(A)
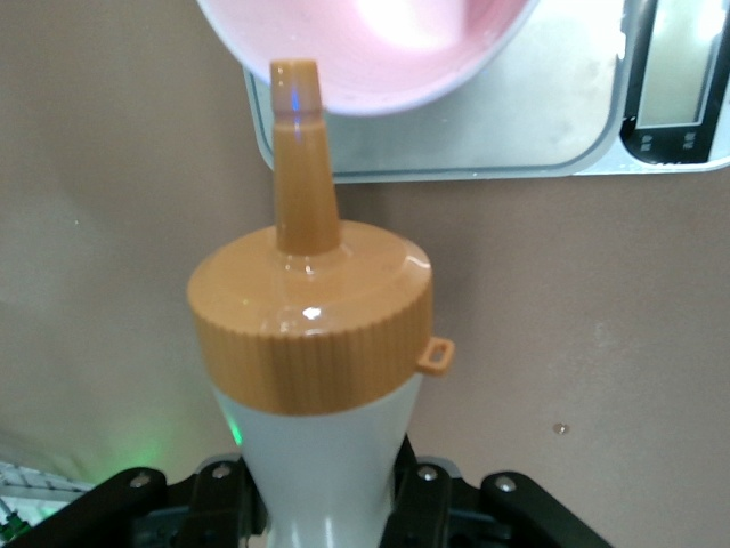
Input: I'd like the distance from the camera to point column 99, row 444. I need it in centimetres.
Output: 42.4 centimetres
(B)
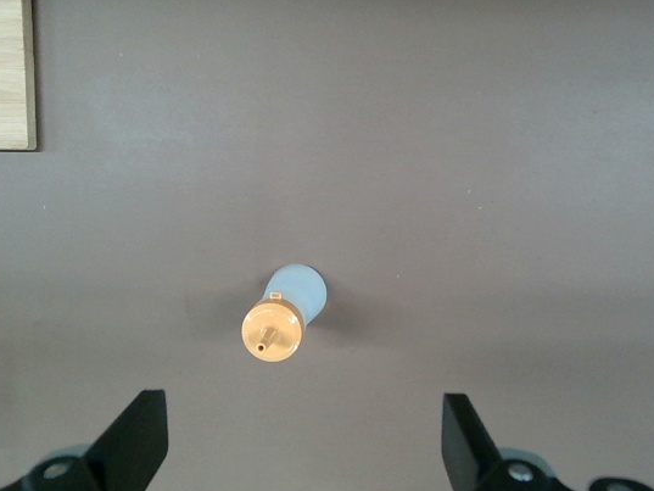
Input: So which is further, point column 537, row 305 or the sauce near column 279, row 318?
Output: point column 537, row 305
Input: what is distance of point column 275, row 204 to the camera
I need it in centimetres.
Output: 55.6 centimetres
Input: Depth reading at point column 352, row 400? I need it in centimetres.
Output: 57.8 centimetres
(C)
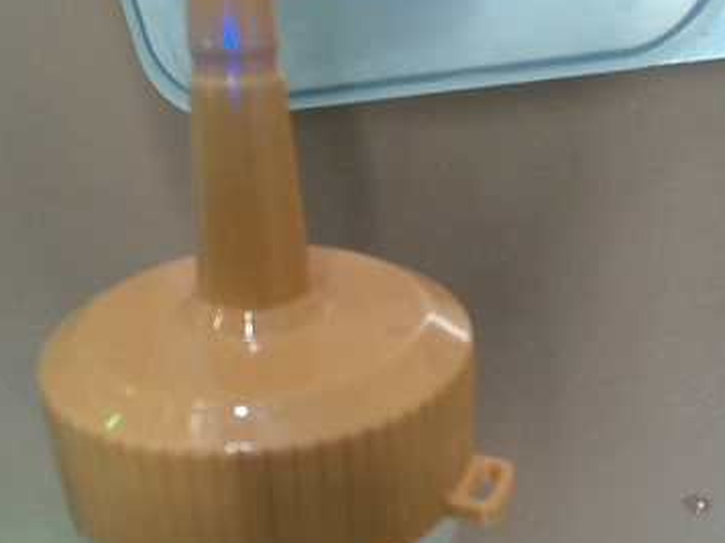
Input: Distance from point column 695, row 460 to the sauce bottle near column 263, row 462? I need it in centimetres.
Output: 23.7 centimetres
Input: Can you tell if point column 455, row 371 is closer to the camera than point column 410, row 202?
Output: yes
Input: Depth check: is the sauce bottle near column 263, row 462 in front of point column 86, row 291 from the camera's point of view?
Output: yes
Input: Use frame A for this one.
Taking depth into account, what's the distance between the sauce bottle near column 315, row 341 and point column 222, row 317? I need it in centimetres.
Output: 1.7 centimetres
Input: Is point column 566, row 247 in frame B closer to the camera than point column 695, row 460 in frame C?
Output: no
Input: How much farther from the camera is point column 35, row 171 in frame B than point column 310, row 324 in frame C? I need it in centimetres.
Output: 48.7 centimetres
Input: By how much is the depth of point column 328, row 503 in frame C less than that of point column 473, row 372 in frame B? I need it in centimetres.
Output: 48.7 centimetres
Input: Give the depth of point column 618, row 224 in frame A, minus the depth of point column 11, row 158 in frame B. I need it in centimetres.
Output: -37.0 centimetres
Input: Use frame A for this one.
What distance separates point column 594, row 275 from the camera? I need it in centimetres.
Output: 21.8 centimetres
